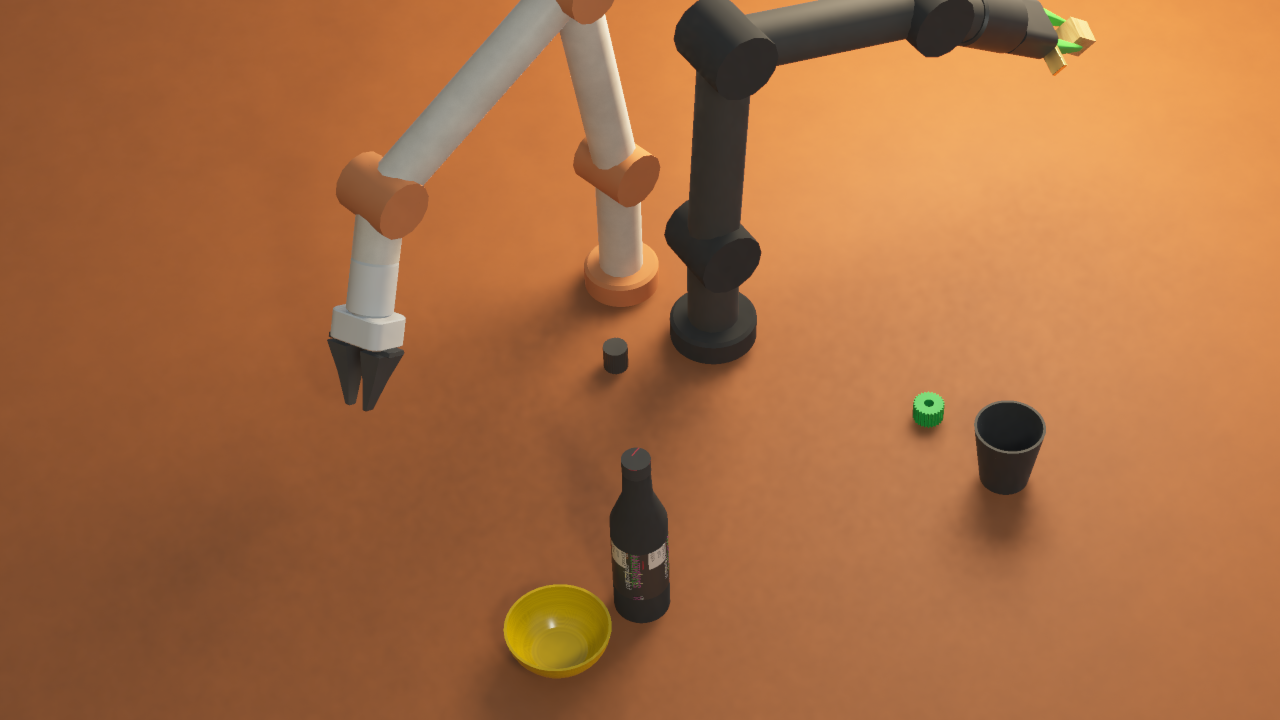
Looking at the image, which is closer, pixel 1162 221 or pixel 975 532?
pixel 975 532

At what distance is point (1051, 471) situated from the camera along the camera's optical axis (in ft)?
8.777

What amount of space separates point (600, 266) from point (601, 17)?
0.417m

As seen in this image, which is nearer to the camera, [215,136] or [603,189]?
[603,189]

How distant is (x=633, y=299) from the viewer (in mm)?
2858

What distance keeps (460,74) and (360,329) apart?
29.6 cm

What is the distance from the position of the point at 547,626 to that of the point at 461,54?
3.162 ft

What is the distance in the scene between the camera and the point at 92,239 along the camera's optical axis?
9.762 ft

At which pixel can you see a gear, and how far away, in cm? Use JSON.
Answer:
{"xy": [928, 409], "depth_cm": 271.3}

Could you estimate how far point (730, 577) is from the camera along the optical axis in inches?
101.80

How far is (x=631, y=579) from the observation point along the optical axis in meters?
2.495

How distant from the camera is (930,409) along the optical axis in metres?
2.713

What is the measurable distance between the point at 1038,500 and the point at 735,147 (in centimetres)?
51.2

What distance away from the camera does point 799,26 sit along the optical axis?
8.321 feet

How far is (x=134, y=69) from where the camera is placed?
319.8cm

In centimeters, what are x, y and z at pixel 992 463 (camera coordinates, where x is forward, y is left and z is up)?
(261.3, -38.3, -11.2)

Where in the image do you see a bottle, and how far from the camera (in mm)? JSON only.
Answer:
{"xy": [639, 543], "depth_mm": 2450}

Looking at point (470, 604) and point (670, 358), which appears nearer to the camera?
point (470, 604)

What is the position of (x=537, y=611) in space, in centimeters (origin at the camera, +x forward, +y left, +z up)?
(253.6, 10.8, -26.5)
